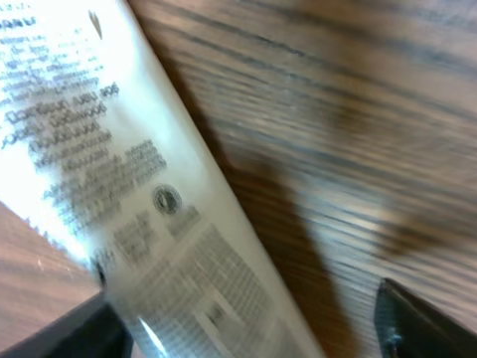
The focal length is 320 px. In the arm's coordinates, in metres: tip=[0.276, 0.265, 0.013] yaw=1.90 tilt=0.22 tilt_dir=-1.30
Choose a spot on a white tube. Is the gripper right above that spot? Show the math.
White tube: at (70, 133)
Spot straight below the gripper: (266, 258)
Error right in the picture ≈ -0.039 m
Error up in the picture ≈ 0.050 m
Picture right, in the arm's axes = (cos(yaw), sin(yaw)) = (cos(1.90), sin(1.90)) = (-0.323, 0.946)
Picture up, in the arm's axes = (-sin(yaw), cos(yaw)) = (-0.946, -0.323)
Move = error right * picture right + error up * picture up = -0.039 * (-0.323, 0.946) + 0.050 * (-0.946, -0.323) = (-0.035, -0.053) m
Target = tip + move = (0.276, 0.265) + (-0.035, -0.053) = (0.241, 0.212) m
Distance to move = sqrt((-0.035)^2 + (-0.053)^2) = 0.064 m
Lined up (within 0.02 m)? 0.064 >= 0.02, so no
